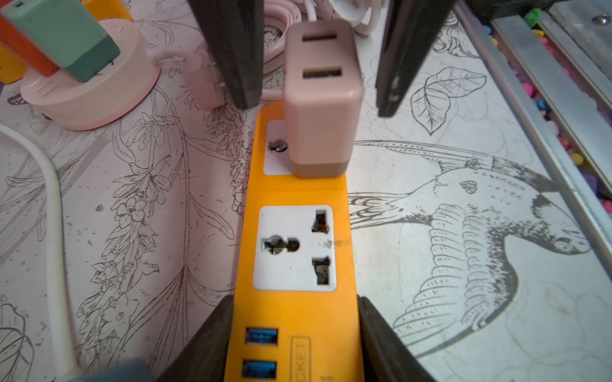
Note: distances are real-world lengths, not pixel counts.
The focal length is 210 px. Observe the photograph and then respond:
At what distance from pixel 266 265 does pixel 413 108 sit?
0.14m

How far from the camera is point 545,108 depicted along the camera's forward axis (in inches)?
5.54

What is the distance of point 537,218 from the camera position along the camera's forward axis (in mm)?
113

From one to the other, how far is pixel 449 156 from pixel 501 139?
0.03 metres

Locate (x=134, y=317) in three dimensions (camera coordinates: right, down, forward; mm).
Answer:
(-88, 67, 117)

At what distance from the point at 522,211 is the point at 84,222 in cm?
26.9

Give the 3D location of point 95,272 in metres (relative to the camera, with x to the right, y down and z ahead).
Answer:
(-0.123, 0.049, 0.131)

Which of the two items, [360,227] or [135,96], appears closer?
[360,227]

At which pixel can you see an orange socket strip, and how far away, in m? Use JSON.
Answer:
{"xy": [298, 191], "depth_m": 0.101}

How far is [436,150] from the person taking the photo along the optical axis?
136mm

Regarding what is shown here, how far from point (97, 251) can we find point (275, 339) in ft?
0.44

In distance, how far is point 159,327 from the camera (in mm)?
113

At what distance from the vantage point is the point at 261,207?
0.329ft

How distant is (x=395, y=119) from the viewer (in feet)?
0.49

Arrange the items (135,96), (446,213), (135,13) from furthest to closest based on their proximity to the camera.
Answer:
1. (135,13)
2. (135,96)
3. (446,213)

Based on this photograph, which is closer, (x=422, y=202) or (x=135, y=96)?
(x=422, y=202)

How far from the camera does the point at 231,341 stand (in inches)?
3.12

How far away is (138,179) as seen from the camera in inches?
6.17

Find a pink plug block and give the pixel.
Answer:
(321,126)
